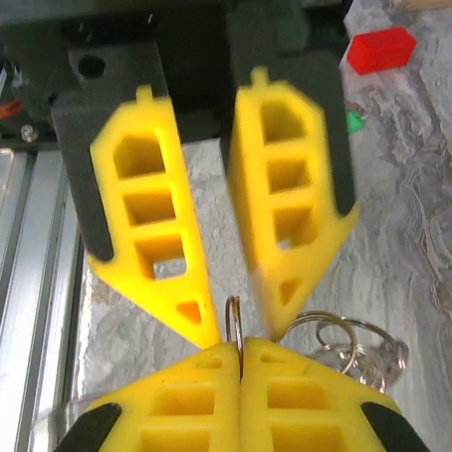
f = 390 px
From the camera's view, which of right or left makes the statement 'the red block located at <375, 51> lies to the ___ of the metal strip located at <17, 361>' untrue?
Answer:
Left
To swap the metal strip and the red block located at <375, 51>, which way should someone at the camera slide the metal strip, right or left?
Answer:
Right
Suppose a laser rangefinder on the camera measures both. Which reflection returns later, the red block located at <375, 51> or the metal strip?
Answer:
The red block
